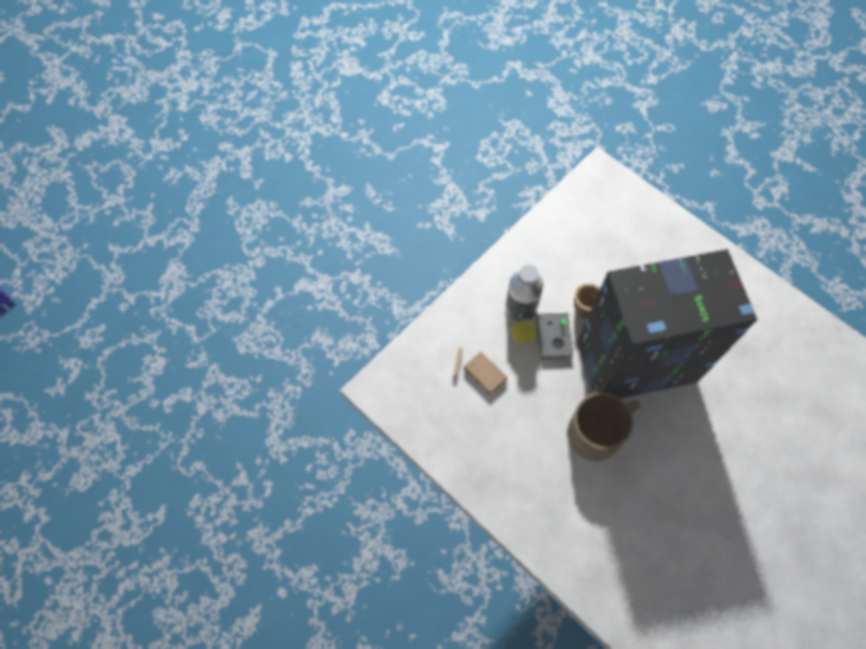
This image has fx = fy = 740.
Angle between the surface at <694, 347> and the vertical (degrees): 0
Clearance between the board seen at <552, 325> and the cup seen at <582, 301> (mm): 11
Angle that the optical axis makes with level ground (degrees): 66
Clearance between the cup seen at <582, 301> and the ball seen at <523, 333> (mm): 73
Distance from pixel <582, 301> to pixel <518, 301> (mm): 134
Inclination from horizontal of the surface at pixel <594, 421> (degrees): 1
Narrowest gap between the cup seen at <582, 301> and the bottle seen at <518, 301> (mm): 52
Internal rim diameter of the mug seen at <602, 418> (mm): 79
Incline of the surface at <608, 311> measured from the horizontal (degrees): 90
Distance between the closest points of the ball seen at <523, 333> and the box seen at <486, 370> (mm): 52
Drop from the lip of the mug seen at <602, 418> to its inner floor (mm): 73
